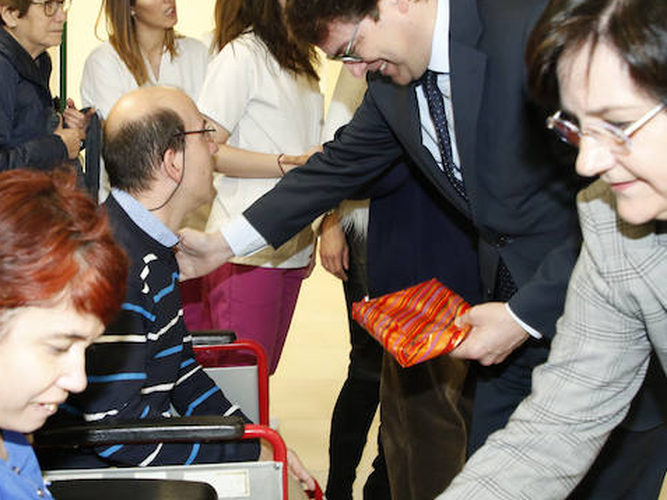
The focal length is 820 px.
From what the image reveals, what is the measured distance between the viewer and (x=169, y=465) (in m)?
1.60

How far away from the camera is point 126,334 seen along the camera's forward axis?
1.62m

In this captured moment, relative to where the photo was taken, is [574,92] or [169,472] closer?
[574,92]

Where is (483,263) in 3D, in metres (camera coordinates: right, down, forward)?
(0.34, 0.03, 1.96)

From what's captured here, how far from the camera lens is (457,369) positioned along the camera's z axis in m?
2.19

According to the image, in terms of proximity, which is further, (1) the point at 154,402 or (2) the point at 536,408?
(1) the point at 154,402

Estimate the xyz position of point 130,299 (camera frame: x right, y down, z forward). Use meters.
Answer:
(-0.41, 0.10, 1.63)

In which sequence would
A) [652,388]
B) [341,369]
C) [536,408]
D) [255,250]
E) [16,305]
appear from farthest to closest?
1. [341,369]
2. [255,250]
3. [652,388]
4. [536,408]
5. [16,305]

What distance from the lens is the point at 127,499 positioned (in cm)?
127

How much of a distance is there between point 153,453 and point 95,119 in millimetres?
1523

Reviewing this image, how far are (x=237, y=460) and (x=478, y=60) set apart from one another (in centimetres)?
99

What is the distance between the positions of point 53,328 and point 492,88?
1.09m

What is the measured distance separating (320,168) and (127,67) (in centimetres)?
119

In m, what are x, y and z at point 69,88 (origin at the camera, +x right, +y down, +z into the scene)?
(-2.97, -1.82, 8.91)

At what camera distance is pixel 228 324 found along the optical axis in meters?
2.58

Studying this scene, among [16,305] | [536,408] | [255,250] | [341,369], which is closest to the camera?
[16,305]

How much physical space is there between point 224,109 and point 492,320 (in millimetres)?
1181

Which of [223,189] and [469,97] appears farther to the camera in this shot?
[223,189]

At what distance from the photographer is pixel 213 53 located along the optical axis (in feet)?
9.44

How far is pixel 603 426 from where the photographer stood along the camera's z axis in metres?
1.32

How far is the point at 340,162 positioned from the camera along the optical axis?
219 cm

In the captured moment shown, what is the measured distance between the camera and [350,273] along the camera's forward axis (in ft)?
9.04

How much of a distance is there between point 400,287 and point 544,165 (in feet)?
2.20
